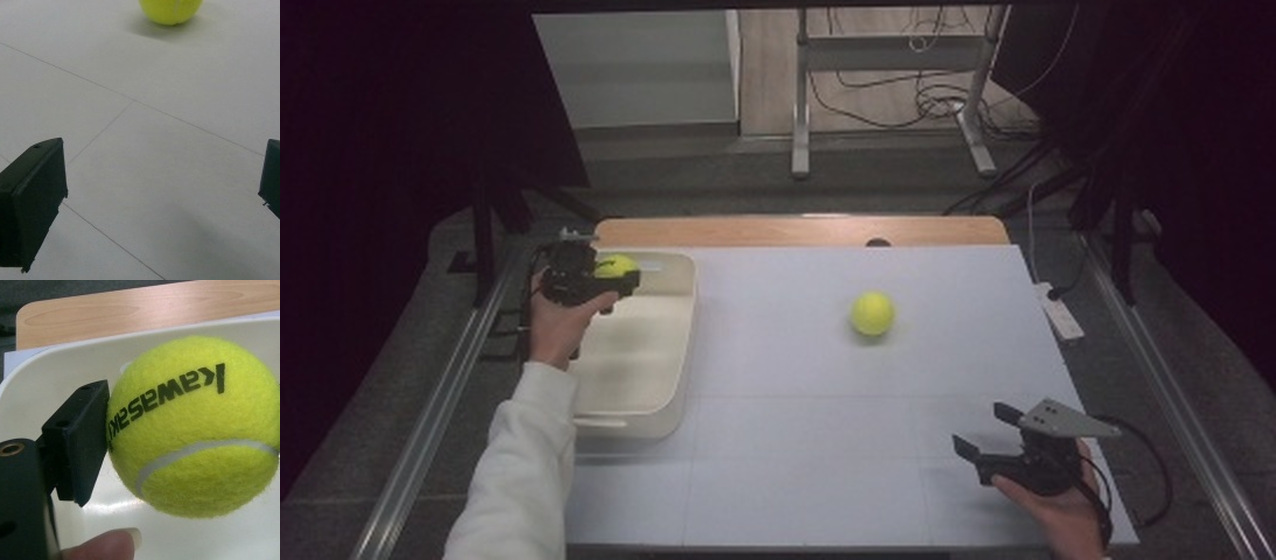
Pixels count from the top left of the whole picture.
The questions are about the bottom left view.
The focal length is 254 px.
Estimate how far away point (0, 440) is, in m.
0.121
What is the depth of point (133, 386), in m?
0.090
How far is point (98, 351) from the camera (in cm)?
15.1
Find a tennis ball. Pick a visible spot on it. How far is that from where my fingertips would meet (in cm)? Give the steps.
Where the fingertips would meet: pixel (188, 409), depth: about 10.8 cm
Tennis ball: pixel (195, 425), depth: about 7.8 cm
Forward = object depth - fingertip depth = 7.8 - 10.8 = -3.0 cm
Right of the fingertips: about 0.1 cm
Down from the fingertips: about 0.6 cm
Distance = sqrt(forward^2 + right^2 + down^2) = sqrt((-3.0)^2 + 0.1^2 + 0.6^2) = 3.1 cm
